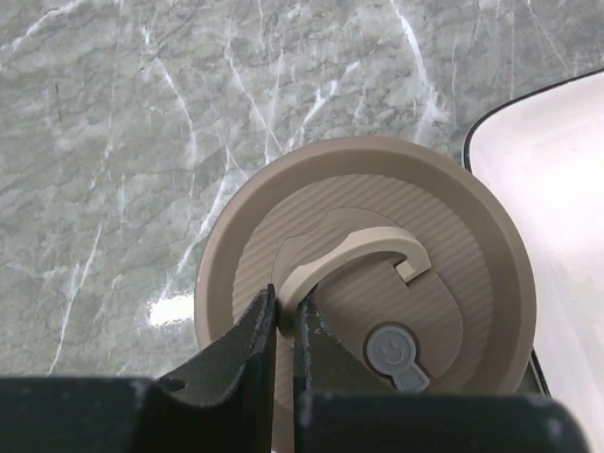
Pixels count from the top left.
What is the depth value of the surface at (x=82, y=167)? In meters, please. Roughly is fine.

That's 0.24m.

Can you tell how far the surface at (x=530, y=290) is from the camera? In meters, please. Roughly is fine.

About 0.15m.

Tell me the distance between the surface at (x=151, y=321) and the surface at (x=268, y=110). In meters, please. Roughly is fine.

The distance is about 0.12m.

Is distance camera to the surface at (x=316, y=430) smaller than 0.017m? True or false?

False.

